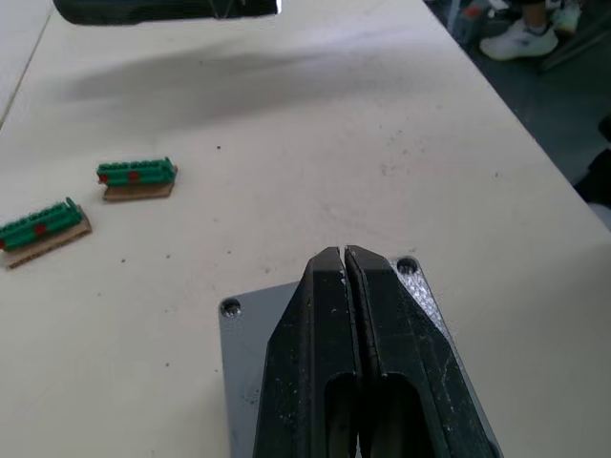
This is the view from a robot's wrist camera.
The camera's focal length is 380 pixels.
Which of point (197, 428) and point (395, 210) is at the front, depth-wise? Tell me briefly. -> That would be point (197, 428).
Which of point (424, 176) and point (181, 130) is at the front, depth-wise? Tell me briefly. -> That would be point (424, 176).
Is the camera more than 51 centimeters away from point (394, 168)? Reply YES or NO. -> NO
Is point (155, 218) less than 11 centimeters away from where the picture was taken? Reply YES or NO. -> NO
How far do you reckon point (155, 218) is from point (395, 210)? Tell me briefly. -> Best guess: 14.4 centimeters.
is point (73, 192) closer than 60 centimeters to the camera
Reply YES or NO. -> YES
